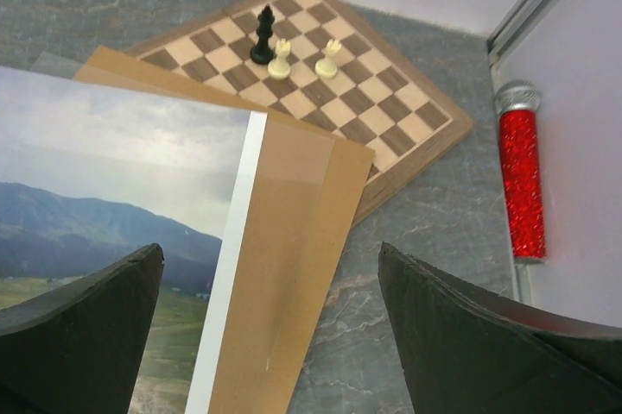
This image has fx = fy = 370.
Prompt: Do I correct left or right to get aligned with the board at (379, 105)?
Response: Right.

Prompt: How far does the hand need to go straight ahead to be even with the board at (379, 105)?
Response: 258 mm.

